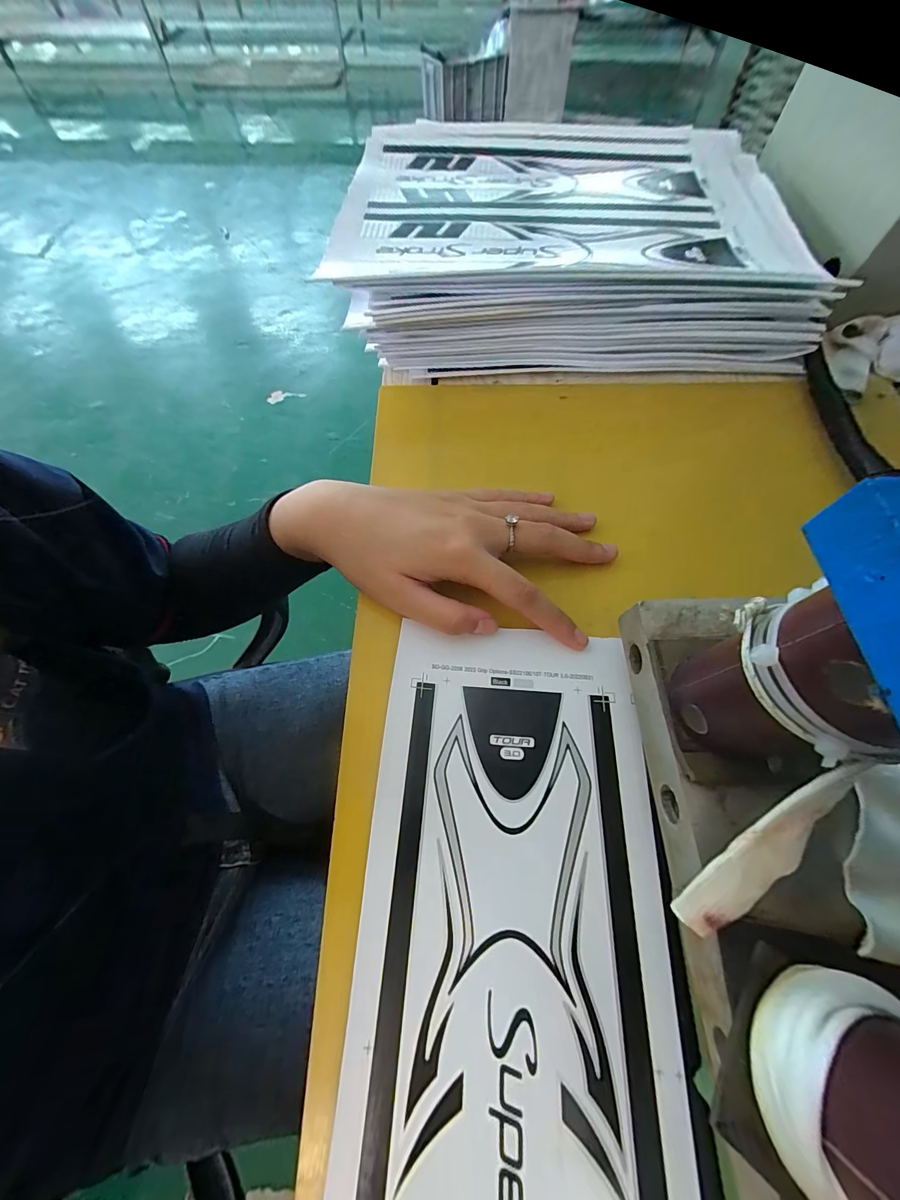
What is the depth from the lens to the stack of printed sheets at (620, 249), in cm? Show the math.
Edge pixels: (311, 276), (849, 280)
True span across the line of sight ≈ 46.1 cm
Span in pixels = √((849 - 311)² + (280 - 276)²) = 538 px
Focal length ≈ 380 px
Distance from the camera = focal length · true span / span in pixels = 380 · 46.1 / 538 = 32.6 cm
